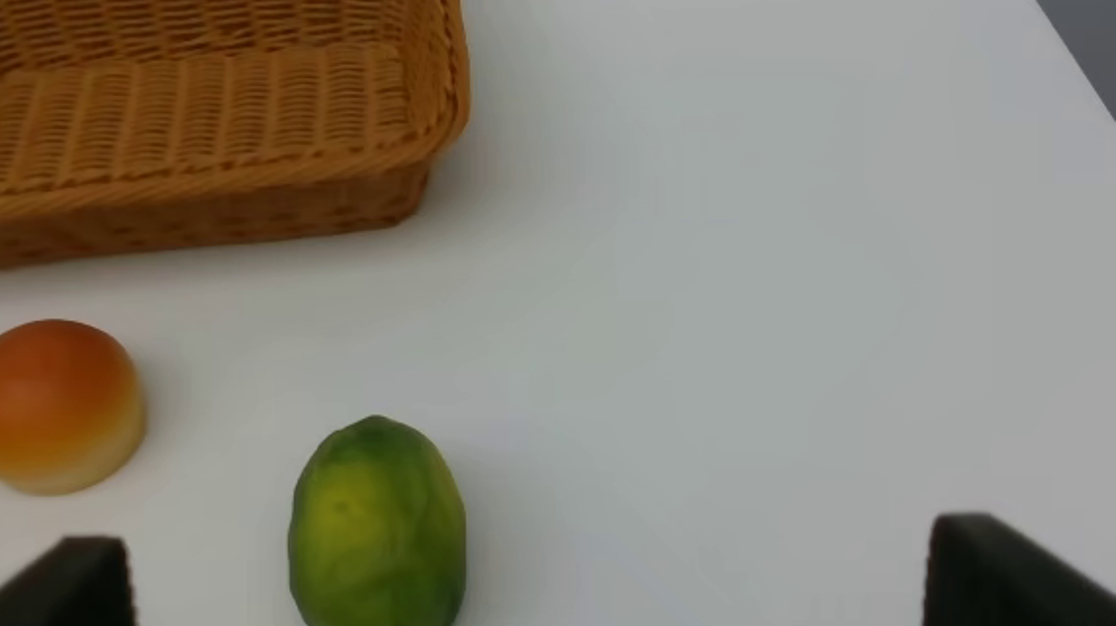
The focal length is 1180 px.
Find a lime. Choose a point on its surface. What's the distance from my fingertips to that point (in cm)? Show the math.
Where the fingertips would meet: pixel (532, 588), depth ≈ 12.0 cm
Lime: pixel (380, 535), depth ≈ 36.9 cm
Forward = object depth − fingertip depth = 36.9 − 12.0 = 24.9 cm
Right of the fingertips ≈ -3.8 cm
Down from the fingertips ≈ 4.7 cm
Distance = √(forward² + right² + down²) = √(24.9² + (-3.8)² + 4.7²) = 25.6 cm
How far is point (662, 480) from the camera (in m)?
0.44
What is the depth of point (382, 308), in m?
0.52
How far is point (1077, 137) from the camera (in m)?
0.55
